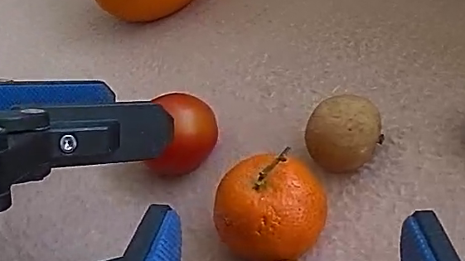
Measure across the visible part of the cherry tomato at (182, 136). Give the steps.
Physical size ≈ 3.1 cm
Edge pixels: (179, 175), (187, 94)
Apparent size = sqrt((187 - 179)^2 + (175 - 94)^2) = 81 px
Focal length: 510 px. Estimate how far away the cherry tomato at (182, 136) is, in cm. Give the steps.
Distance from the camera = focal length * physical size / apparent size = 510 * 3.1 / 81 = 19.5 cm
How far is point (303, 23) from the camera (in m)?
0.245
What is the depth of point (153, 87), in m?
0.232
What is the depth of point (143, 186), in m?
0.197
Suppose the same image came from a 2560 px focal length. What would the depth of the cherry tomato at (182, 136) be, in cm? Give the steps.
Distance from the camera = focal length * physical size / apparent size = 2560 * 3.1 / 81 = 98.0 cm
